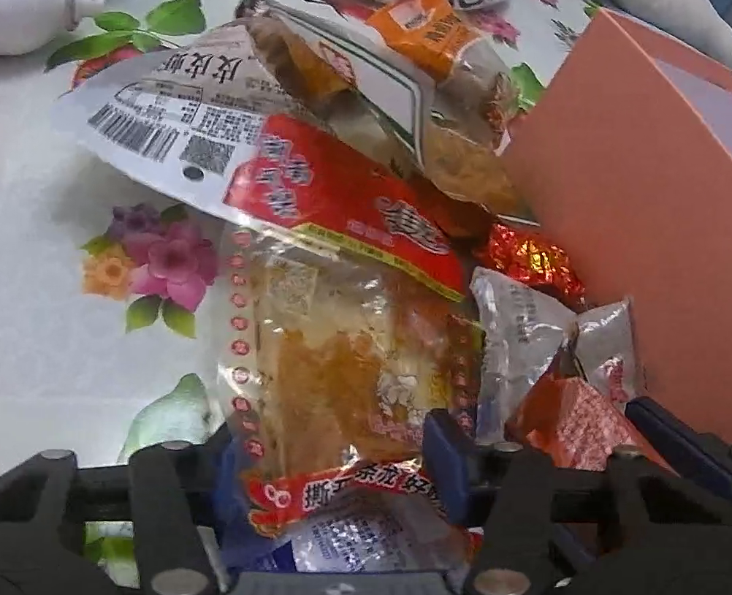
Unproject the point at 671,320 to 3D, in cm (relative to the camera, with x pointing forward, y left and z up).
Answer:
(21.0, -13.2, -1.0)

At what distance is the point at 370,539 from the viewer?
146mm

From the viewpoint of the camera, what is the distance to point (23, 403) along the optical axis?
0.150m

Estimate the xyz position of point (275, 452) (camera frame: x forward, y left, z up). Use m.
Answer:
(0.139, 0.024, -0.041)

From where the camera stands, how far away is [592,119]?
0.771ft

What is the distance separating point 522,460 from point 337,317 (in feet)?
0.272

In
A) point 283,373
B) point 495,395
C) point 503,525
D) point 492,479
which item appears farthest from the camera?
point 495,395

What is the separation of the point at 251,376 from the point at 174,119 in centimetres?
10.2

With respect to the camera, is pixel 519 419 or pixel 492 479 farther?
pixel 519 419

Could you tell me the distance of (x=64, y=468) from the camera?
0.275ft

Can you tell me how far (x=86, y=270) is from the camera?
182mm

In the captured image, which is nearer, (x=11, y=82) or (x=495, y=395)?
(x=495, y=395)

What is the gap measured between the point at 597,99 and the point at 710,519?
0.693ft

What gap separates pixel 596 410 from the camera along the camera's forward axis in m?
0.154

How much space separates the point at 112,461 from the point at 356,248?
0.106 meters

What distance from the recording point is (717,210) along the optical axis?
0.601ft

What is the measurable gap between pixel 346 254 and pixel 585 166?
0.455 feet

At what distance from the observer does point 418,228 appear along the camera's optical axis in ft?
0.673

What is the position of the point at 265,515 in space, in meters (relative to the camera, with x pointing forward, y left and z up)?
(0.128, 0.025, -0.055)

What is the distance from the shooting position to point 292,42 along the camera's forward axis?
0.211 meters

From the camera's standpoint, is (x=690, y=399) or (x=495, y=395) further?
(x=690, y=399)

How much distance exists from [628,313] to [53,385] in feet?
0.762

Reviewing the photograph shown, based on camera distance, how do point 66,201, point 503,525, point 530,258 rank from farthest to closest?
1. point 530,258
2. point 66,201
3. point 503,525
